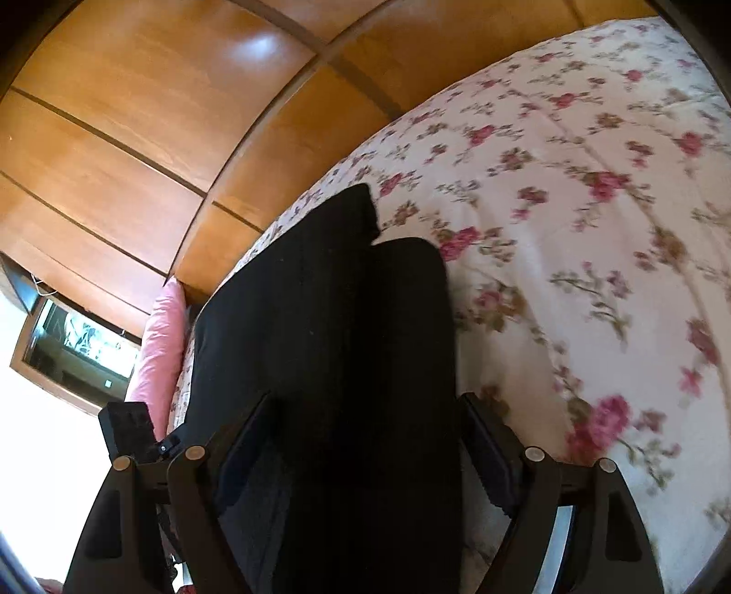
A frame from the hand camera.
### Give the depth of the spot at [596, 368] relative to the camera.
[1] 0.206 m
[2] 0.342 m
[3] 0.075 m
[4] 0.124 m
[3] 0.075 m

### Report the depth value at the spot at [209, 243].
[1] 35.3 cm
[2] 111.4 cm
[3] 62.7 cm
[3] 62.7 cm

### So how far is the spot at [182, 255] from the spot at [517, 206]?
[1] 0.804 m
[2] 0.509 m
[1] 0.804 m

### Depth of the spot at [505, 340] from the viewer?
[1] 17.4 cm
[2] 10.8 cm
[2] 10.8 cm

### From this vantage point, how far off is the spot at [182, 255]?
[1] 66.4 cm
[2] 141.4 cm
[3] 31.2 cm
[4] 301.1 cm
[1] 66.4 cm

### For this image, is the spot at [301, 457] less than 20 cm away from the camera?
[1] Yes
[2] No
[1] Yes

